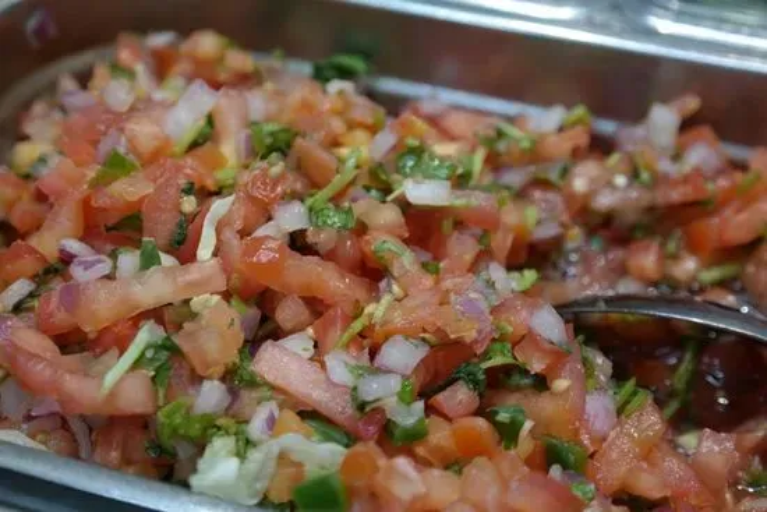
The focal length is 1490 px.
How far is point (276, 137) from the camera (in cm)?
41.4
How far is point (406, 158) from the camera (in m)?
0.41
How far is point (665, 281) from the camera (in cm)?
43.7
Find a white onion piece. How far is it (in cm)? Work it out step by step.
Location: (211, 228)
Endpoints: (200, 260), (225, 197)
Span in pixels = sqrt((225 - 200)^2 + (260 - 197)^2) = 68 px
Physical span: about 1.7 cm
Distance = focal length * physical span / span in pixels = 1490 * 1.7 / 68 = 37.2 cm
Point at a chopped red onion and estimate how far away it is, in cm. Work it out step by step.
Location: (190, 109)
Endpoints: (169, 136), (208, 87)
Span in pixels = sqrt((208 - 169)^2 + (136 - 87)^2) = 63 px
Physical span: about 1.8 cm
Distance = focal length * physical span / span in pixels = 1490 * 1.8 / 63 = 42.6 cm
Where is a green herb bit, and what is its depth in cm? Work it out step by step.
Location: (340, 67)
Endpoints: (313, 71), (368, 63)
Span in pixels = sqrt((368 - 313)^2 + (71 - 63)^2) = 56 px
Physical span: about 1.7 cm
Distance = focal length * physical span / span in pixels = 1490 * 1.7 / 56 = 45.2 cm
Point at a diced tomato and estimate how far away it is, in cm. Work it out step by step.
Location: (308, 385)
Endpoints: (258, 350), (375, 434)
Span in pixels = sqrt((375 - 258)^2 + (434 - 350)^2) = 144 px
Physical span: about 3.5 cm
Distance = focal length * physical span / span in pixels = 1490 * 3.5 / 144 = 36.2 cm
